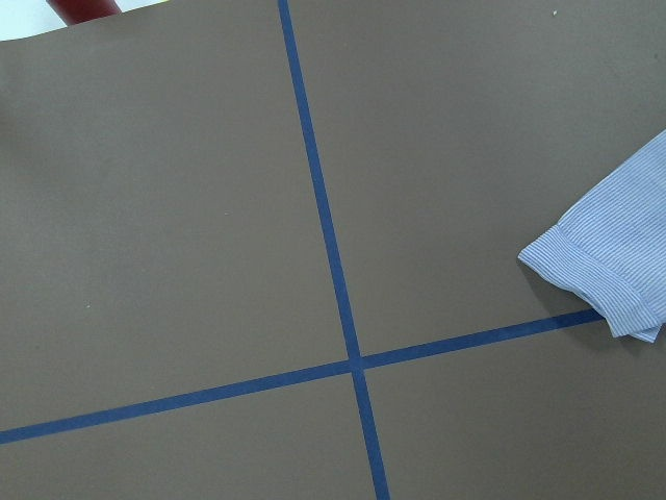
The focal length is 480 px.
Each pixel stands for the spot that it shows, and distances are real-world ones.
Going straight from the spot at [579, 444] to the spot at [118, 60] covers 530 mm.
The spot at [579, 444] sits 355 mm from the camera.
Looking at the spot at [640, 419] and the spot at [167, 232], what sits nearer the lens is the spot at [640, 419].
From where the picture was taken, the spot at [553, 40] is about 441 mm away.
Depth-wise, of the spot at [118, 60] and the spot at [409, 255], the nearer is the spot at [409, 255].
